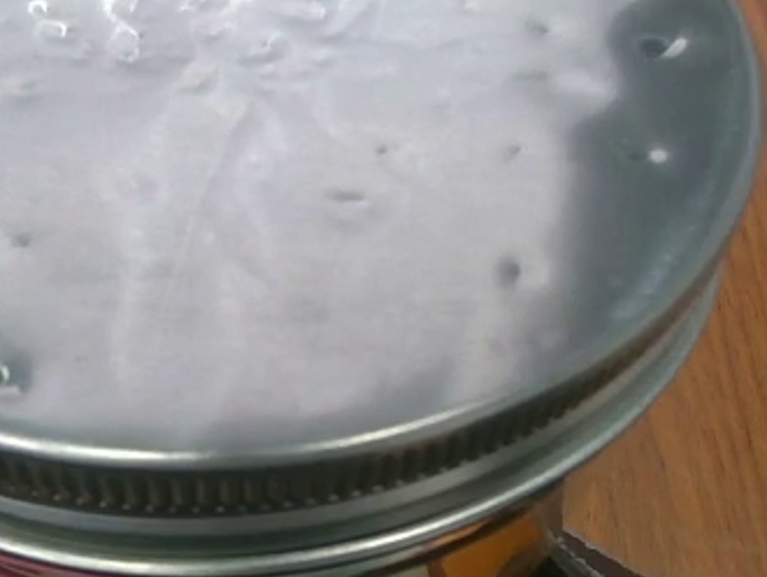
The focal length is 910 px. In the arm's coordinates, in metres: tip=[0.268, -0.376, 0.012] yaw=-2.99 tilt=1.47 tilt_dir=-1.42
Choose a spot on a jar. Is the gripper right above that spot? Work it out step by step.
Jar: at (196, 201)
Where the gripper would land: (229, 522)
Error right in the image ≈ 0.003 m
Error up in the image ≈ -0.024 m, ignoring height (the point only appears above the landing spot because of the viewpoint)
Image right, in the arm's axes = (cos(yaw), sin(yaw)) = (cos(-2.99), sin(-2.99)) = (-0.989, -0.151)
Image up, in the arm's axes = (-sin(yaw), cos(yaw)) = (0.151, -0.989)
Move = error right × image right + error up × image up = 0.003 × (-0.989, -0.151) + (-0.024) × (0.151, -0.989) = (-0.007, 0.023) m
Target = tip + move = (0.268, -0.376) + (-0.007, 0.023) = (0.261, -0.353) m
Distance to move = √((-0.007)² + 0.023²) = 0.024 m
Lined up (within 0.02 m)? 0.024 ≥ 0.02, so no
